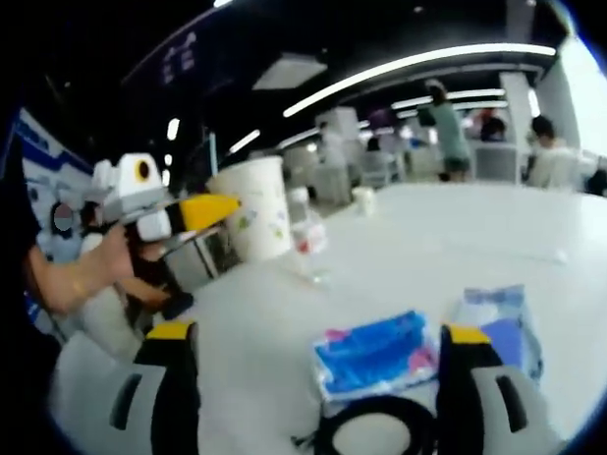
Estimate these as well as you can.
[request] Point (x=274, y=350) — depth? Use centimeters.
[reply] 25.5 centimeters
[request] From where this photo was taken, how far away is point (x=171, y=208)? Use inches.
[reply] 5.9 inches
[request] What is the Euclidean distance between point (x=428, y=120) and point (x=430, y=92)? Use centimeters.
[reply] 76.3 centimeters
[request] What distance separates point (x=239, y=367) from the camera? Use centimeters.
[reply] 23.3 centimeters
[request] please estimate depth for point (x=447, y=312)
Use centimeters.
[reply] 21.7 centimeters
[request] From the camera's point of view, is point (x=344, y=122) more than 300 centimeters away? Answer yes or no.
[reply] yes
